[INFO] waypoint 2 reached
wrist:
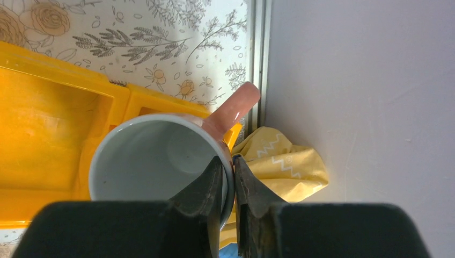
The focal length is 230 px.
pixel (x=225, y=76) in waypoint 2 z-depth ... 30.8 centimeters
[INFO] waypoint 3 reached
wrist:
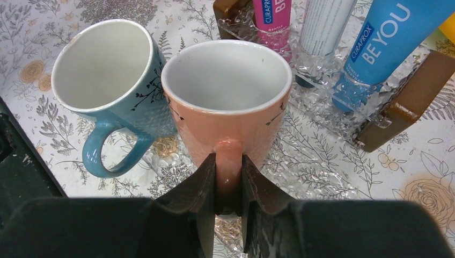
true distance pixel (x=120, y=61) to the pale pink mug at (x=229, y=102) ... 11.0 centimeters
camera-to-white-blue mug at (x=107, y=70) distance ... 21.1 centimeters
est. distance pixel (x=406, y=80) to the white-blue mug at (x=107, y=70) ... 24.2 centimeters
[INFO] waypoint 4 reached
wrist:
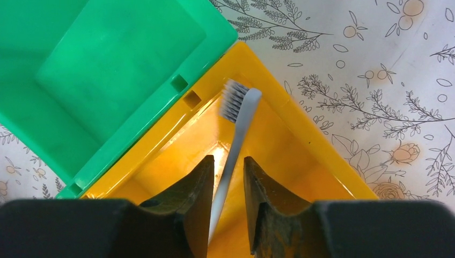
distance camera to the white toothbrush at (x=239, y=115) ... 10.8 centimeters
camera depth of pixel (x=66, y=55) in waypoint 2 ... 21.5 centimeters
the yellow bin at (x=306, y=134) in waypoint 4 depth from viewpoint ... 10.8 centimeters
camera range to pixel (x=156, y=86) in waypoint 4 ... 19.0 centimeters
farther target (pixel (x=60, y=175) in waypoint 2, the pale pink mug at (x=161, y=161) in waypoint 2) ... pixel (x=60, y=175) in waypoint 2
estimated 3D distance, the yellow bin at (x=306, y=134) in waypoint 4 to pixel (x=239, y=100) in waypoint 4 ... 3.5 centimeters
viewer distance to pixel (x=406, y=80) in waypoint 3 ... 16.2 centimeters
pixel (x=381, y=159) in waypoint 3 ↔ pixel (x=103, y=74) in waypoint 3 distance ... 26.7 centimeters
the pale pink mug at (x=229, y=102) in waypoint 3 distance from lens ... 19.1 centimeters
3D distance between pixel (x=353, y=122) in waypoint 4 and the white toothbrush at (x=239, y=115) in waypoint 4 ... 11.9 centimeters
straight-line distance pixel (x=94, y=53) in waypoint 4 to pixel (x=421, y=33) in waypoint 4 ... 24.7 centimeters
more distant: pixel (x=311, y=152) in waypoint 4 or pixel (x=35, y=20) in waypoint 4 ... pixel (x=35, y=20) in waypoint 4
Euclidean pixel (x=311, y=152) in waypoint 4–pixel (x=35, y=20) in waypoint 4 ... 19.6 centimeters
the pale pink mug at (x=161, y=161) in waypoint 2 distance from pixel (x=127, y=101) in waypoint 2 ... 5.6 centimeters
